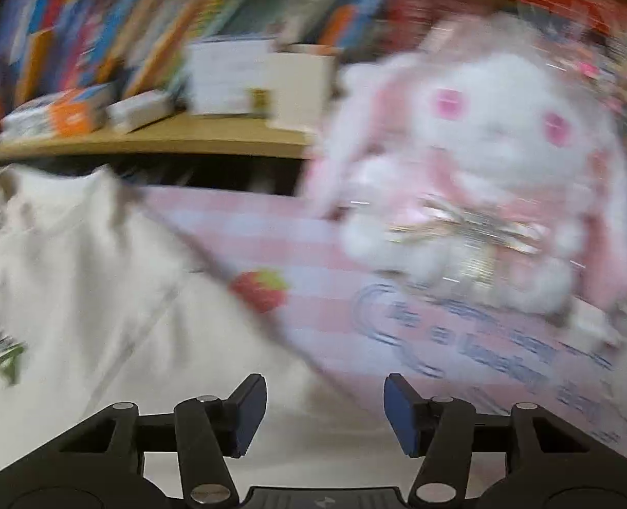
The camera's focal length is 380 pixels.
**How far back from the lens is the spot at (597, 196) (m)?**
0.173

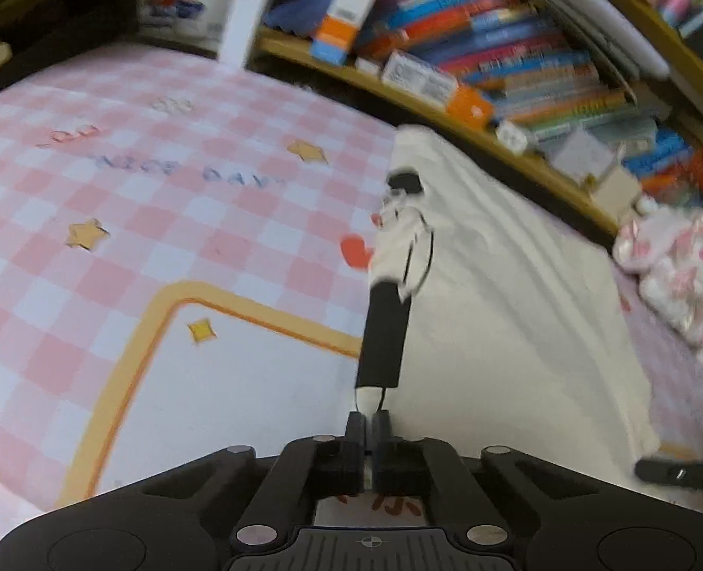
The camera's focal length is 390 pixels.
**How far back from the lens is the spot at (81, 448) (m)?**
0.118

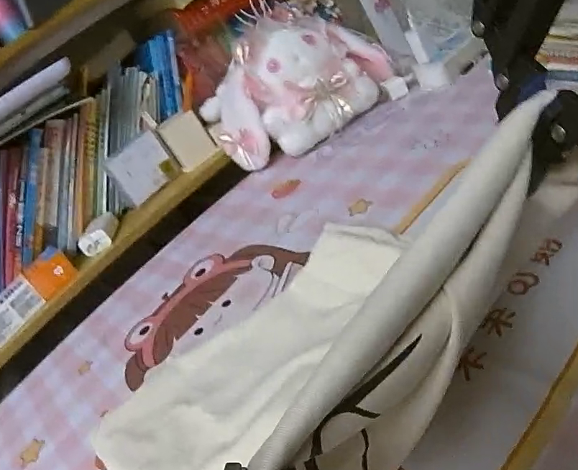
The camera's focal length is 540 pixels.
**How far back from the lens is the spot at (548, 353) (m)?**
0.280

